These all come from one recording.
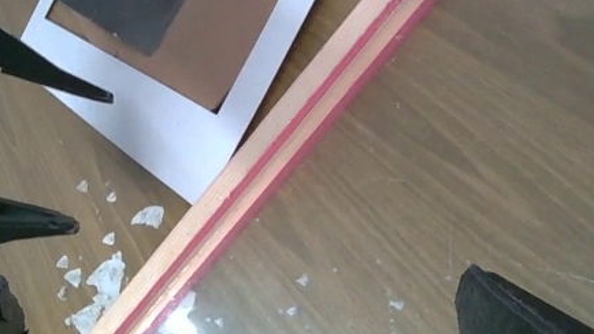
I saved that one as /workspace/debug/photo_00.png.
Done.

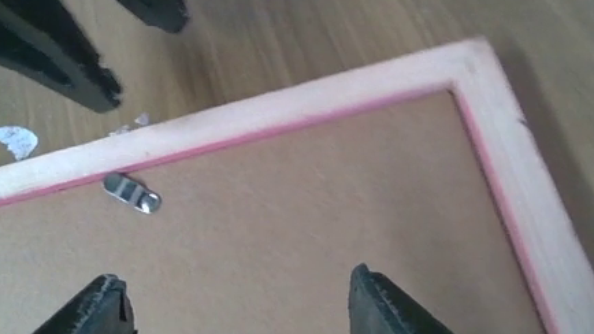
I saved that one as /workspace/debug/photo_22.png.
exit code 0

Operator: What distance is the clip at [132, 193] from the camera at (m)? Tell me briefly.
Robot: The camera is 0.203 m from the clip at [132, 193].
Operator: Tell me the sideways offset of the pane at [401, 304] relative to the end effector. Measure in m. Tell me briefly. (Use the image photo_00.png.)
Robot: 0.066 m right, more or less.
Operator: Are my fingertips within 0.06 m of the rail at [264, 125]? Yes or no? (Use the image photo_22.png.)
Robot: no
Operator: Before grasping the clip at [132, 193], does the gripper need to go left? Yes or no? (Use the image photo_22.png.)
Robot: yes
